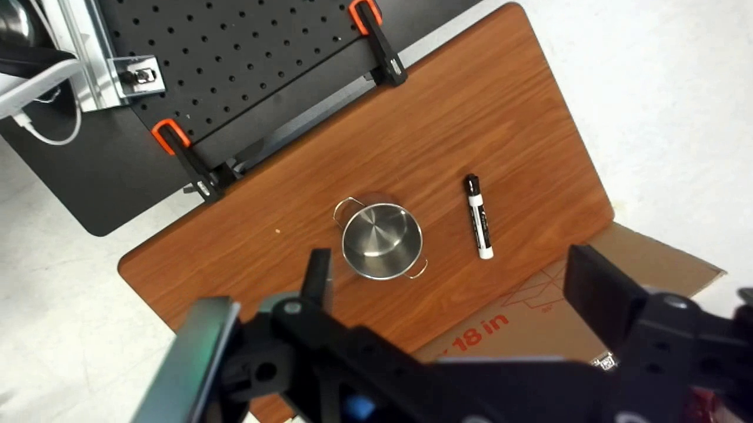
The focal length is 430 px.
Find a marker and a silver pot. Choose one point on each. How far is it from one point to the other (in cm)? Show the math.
Marker: pixel (479, 217), depth ≈ 58.3 cm
Silver pot: pixel (382, 241), depth ≈ 57.5 cm
Difference in the image plane ≈ 13.6 cm
Depth difference = 58.3 − 57.5 = 0.8 cm
Total distance = √(difference in the image plane² + depth difference²) = √(13.6² + 0.8²) = 13.6 cm
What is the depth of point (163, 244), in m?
0.532
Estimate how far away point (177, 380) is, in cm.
8.5
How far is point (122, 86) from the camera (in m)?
0.472
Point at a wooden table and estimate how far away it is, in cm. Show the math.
Pixel: (412, 152)
Edges: (314, 130), (444, 331)
Size in pixels = √((444 − 314)² + (331 − 130)²) = 239 px
Real size ≈ 33.8 cm
Distance from the camera = focal length × real size ÷ size in pixels = 430 × 33.8 ÷ 239 = 60.8 cm
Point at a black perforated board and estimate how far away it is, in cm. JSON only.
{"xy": [247, 53], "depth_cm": 50.6}
